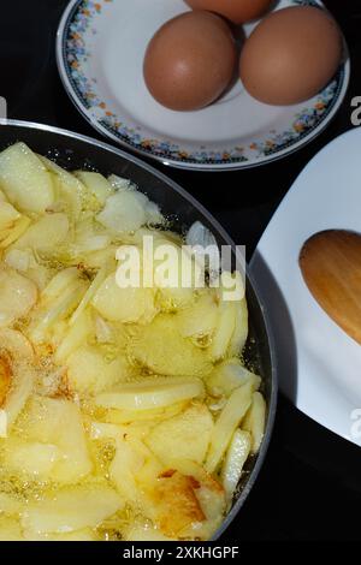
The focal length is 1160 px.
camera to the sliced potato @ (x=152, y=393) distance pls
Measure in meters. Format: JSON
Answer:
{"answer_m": 0.515}
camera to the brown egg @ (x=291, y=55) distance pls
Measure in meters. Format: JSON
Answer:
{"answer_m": 0.681}
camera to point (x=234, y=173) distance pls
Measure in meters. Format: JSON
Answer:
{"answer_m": 0.692}
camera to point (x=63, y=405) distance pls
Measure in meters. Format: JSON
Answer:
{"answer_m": 0.521}
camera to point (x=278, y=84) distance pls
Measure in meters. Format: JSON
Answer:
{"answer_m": 0.695}
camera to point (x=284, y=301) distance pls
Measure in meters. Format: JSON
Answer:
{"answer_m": 0.603}
